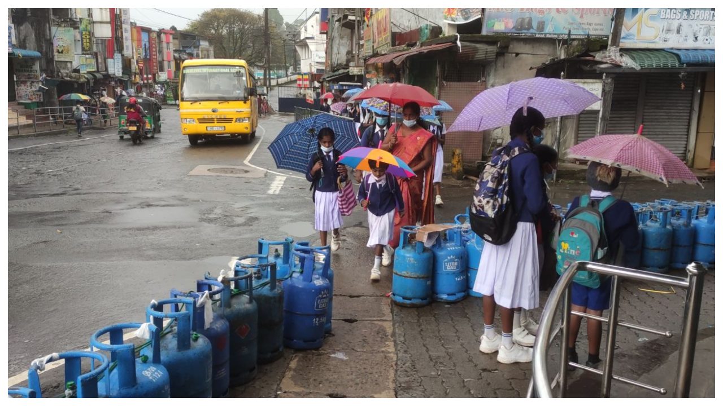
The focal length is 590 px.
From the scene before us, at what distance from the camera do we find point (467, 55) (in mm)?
13562

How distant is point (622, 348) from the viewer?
4684 millimetres

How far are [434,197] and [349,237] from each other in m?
3.53

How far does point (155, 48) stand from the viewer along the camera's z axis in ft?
218

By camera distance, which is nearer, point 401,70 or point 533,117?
point 533,117

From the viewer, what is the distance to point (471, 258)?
18.6 feet

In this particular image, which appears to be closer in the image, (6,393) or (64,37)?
(6,393)

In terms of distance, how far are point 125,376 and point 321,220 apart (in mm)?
4419

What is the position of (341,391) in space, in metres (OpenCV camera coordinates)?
(-0.13, 1.26, 3.97)

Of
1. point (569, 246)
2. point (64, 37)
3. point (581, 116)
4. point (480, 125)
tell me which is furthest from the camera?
point (64, 37)

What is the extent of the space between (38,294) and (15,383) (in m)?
2.12

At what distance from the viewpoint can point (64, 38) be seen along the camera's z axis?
109ft

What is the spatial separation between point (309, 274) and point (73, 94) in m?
25.1

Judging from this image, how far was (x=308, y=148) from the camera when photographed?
6961 mm

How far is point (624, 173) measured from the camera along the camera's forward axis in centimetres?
1212

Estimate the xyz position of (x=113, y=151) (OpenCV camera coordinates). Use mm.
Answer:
(-7854, -1635, 18781)

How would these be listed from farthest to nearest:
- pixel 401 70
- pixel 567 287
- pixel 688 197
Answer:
pixel 401 70 → pixel 688 197 → pixel 567 287

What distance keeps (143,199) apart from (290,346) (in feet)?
24.6

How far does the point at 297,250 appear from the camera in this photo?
182 inches

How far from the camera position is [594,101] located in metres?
4.76

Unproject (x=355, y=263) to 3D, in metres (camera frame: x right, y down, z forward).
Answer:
(-0.08, 0.72, 7.10)

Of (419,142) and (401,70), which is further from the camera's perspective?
(401,70)

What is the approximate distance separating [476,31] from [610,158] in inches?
467
